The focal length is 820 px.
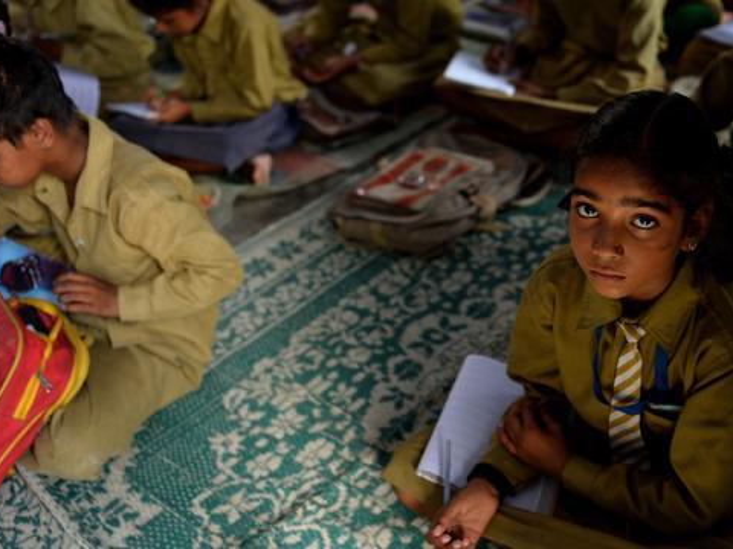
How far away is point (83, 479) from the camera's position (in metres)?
2.02

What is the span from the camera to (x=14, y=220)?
2.29 m

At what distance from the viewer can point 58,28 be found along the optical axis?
3.21 metres

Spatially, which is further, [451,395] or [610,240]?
[451,395]

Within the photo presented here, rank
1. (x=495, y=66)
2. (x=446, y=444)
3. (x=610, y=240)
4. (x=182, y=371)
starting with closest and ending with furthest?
(x=610, y=240) → (x=446, y=444) → (x=182, y=371) → (x=495, y=66)

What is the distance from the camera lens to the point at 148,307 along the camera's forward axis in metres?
1.96

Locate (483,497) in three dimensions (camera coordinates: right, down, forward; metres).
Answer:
(0.24, 0.45, 1.65)

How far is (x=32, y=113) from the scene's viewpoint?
1840 mm

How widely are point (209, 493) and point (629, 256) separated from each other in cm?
118

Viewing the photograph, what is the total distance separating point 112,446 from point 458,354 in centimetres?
98

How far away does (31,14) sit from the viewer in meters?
3.13

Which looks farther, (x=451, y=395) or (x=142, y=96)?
(x=142, y=96)

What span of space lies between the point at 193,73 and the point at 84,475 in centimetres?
183

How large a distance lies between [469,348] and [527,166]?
1029mm

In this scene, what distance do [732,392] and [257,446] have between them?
1183mm

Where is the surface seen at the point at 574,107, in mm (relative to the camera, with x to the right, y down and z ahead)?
(794, -637, 3094)

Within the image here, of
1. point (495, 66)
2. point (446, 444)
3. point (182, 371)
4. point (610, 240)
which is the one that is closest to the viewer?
point (610, 240)

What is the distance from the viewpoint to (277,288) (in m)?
2.66

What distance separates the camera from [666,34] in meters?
3.76

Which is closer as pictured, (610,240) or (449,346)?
(610,240)

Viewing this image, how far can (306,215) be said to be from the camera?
9.98 feet

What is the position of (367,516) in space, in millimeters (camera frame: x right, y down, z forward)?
(2, 564, 1908)

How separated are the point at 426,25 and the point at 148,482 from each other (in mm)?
2344
